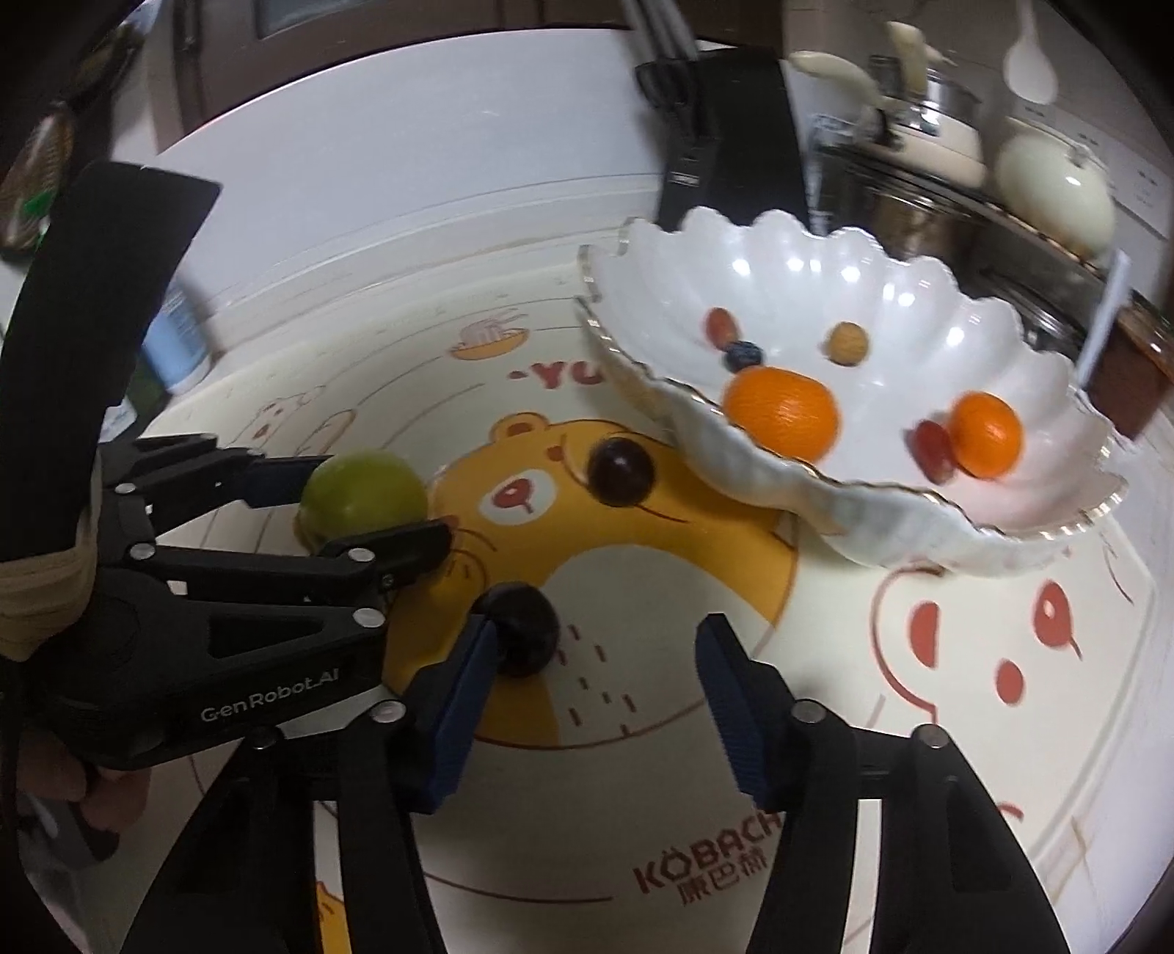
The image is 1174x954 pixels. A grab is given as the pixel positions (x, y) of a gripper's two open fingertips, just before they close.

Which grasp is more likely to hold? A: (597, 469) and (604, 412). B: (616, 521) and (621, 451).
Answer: B

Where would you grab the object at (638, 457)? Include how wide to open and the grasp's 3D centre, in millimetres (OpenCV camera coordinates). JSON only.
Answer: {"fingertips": [[572, 461], [672, 510]], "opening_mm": 48, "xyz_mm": [10, -8, 181]}

